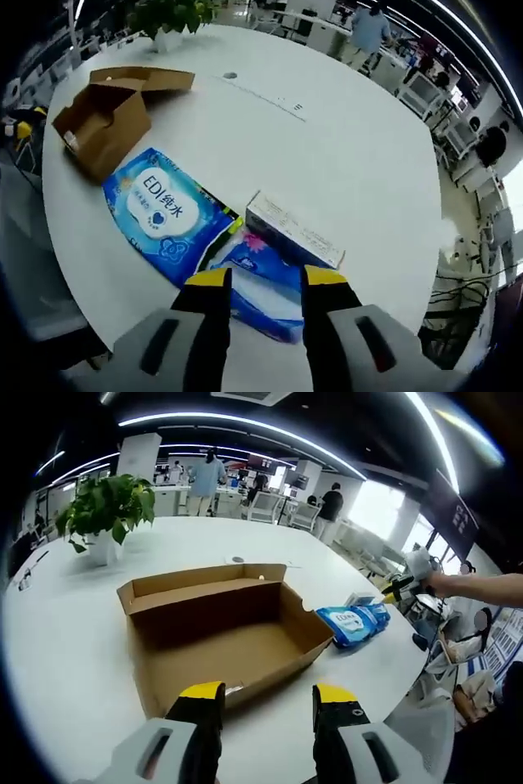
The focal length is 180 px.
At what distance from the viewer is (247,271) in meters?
0.16

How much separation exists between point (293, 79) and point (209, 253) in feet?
1.62

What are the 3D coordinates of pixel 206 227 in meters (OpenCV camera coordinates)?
(-0.060, 0.035, 0.191)

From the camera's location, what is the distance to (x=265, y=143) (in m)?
0.31

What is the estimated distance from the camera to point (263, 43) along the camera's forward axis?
0.58 meters

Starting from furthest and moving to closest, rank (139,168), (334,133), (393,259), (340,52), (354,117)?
(340,52), (354,117), (334,133), (393,259), (139,168)

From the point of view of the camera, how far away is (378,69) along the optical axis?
5.488 ft

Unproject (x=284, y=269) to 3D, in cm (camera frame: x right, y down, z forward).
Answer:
(2.3, 7.5, 17.2)

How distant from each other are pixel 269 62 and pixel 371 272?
632 mm

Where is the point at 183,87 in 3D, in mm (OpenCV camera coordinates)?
(-173, -239, 317)

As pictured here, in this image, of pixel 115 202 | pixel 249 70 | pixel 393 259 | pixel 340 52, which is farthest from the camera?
pixel 340 52

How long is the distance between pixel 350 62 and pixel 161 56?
2428 millimetres

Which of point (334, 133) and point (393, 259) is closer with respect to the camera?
point (393, 259)

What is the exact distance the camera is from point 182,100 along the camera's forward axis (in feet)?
1.10

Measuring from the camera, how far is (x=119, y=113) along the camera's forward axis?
0.20 meters

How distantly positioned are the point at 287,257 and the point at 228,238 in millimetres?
69

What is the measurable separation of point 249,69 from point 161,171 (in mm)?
409

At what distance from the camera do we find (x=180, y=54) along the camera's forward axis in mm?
468

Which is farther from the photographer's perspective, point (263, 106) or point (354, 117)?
point (354, 117)

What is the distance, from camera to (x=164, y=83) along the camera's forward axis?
0.840 ft

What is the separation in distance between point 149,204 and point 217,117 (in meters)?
0.22

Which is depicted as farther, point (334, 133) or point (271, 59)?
point (271, 59)

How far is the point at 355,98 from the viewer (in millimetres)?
449
